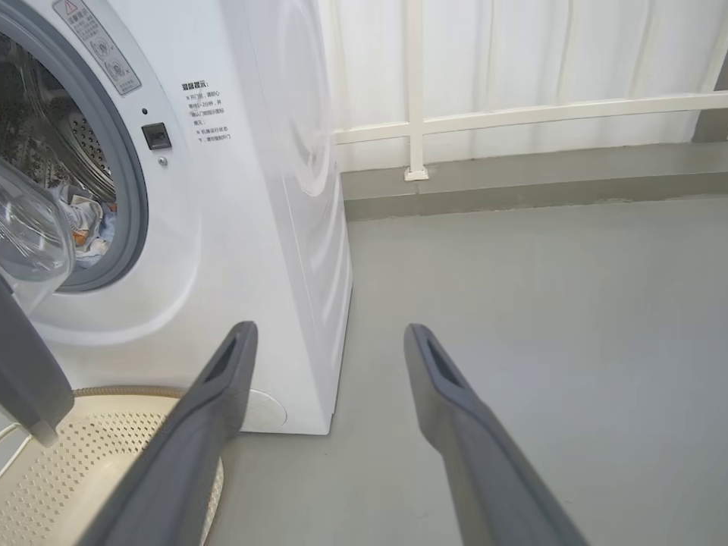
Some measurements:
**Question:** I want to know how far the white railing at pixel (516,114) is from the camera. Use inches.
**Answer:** About 40.3 in from the camera.

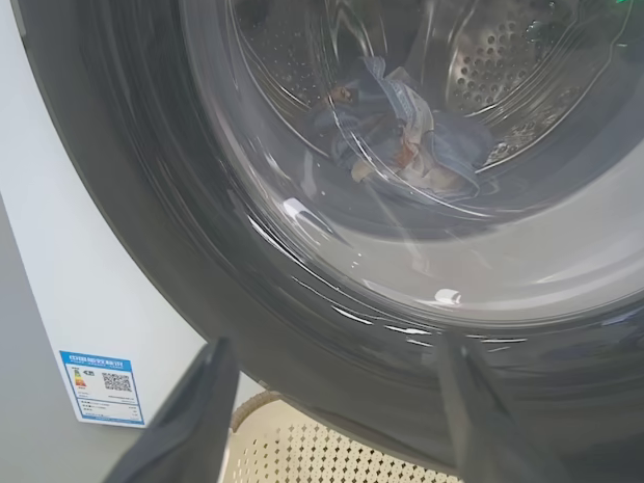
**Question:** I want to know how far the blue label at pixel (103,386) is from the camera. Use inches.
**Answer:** About 19.4 in from the camera.

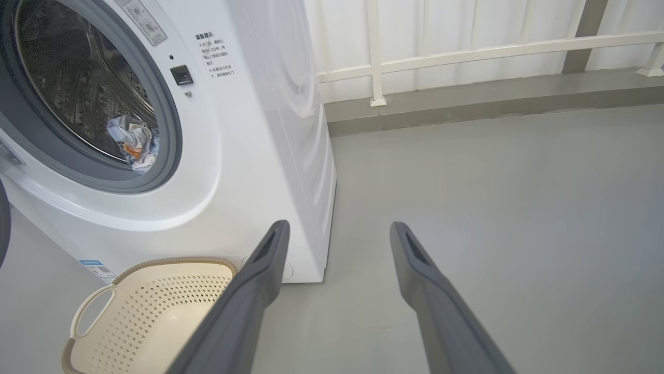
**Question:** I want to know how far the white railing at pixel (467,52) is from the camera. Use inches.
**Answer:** About 37.2 in from the camera.

